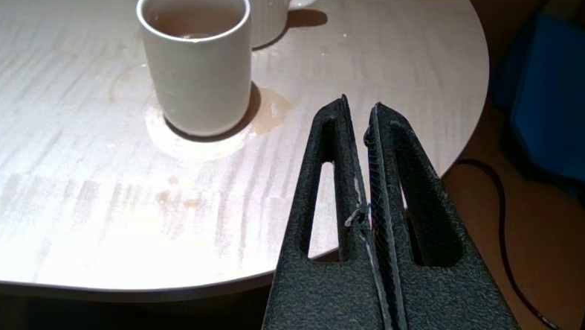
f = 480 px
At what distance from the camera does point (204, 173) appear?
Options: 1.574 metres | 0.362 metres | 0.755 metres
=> 0.362 metres
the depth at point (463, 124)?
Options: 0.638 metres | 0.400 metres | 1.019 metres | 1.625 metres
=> 0.400 metres
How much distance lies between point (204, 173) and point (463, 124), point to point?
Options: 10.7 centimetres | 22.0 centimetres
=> 22.0 centimetres
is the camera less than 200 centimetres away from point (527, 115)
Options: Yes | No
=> Yes
